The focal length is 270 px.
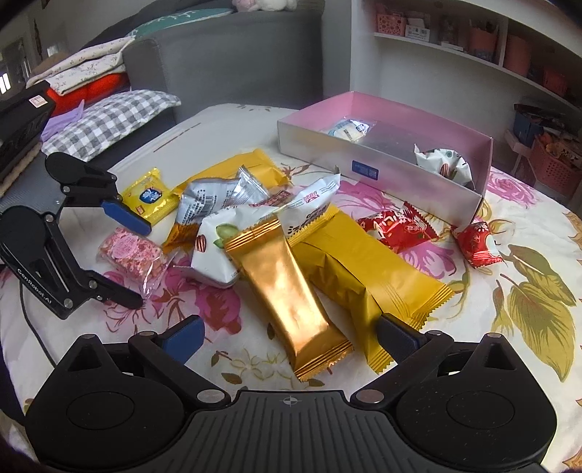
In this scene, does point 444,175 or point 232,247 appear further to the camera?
point 444,175

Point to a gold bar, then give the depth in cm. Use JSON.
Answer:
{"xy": [291, 291], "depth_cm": 16.9}

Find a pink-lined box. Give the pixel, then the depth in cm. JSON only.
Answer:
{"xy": [382, 178], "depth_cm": 26.5}

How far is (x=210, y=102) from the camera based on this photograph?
606 mm

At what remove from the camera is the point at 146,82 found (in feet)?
1.630

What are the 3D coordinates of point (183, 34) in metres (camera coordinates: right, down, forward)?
(-0.243, -0.493, 0.433)

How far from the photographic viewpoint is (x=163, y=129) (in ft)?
1.683

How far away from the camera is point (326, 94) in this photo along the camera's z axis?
1117 millimetres

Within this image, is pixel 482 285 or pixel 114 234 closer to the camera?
pixel 482 285

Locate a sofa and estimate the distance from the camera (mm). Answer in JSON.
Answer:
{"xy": [218, 61], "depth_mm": 554}

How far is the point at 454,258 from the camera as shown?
0.213 meters

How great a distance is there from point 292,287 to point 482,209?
249 millimetres

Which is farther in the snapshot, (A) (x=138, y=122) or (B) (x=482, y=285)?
(A) (x=138, y=122)

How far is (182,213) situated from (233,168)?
0.308ft

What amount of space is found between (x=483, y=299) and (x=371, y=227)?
11.6 cm

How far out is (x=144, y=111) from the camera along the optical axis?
43.0 cm

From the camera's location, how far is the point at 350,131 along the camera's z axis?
1.112ft

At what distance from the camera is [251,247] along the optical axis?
17.2cm

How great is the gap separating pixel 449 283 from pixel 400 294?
8.2 cm

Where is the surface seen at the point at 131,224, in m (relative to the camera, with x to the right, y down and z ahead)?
(-0.157, -0.028, 0.235)
